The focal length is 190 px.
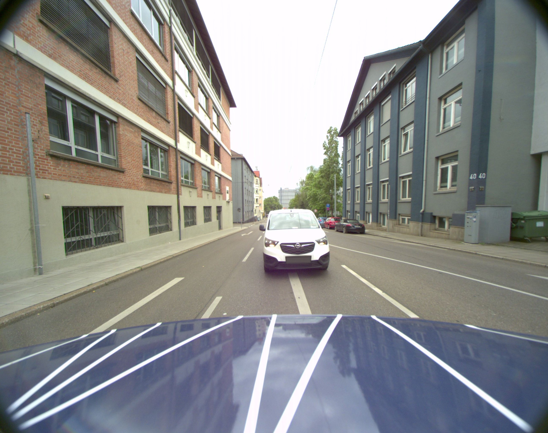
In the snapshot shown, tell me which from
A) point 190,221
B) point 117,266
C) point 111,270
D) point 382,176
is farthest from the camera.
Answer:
point 382,176

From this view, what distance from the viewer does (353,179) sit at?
25511 mm

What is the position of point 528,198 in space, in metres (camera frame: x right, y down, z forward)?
(13.11, -1.02, 9.97)

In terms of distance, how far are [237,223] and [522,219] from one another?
121 ft

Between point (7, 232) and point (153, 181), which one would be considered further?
point (153, 181)

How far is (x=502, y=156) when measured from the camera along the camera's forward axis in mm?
9813

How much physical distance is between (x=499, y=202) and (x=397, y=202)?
21.7 ft

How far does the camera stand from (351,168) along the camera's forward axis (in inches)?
1018

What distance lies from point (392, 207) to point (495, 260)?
410 inches

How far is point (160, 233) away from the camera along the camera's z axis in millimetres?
11012

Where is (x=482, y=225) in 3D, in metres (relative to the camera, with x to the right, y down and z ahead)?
(10.41, 0.35, 9.66)

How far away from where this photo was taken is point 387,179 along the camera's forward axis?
58.8 ft

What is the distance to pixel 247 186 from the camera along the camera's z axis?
1762 inches

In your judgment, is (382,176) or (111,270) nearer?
(111,270)

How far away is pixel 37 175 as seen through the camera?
526cm

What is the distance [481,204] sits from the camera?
987cm

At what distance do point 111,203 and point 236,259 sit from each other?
17.6 ft

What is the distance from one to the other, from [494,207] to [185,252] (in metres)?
15.7

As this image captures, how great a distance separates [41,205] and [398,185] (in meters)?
20.3

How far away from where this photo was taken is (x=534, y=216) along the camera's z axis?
8.87 meters

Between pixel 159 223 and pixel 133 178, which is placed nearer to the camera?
pixel 133 178

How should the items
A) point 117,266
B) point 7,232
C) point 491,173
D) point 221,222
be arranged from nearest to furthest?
point 7,232 → point 117,266 → point 491,173 → point 221,222

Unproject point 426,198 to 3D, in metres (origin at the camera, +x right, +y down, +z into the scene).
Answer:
(10.47, -1.37, 13.33)
